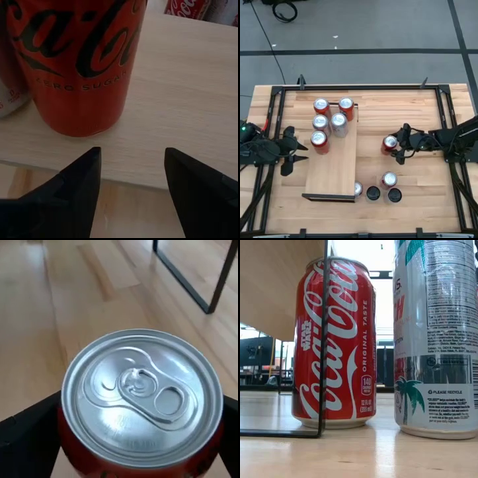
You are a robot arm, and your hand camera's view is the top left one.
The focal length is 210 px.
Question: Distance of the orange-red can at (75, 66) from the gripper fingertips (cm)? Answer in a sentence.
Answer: The orange-red can at (75, 66) lies roughly 5.3 cm from the fingertips.

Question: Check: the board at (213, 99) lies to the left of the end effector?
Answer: no

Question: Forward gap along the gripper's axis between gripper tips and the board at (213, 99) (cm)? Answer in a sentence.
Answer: In the pointing direction, the distance still to close between the jaws and the board at (213, 99) is 8.9 cm.

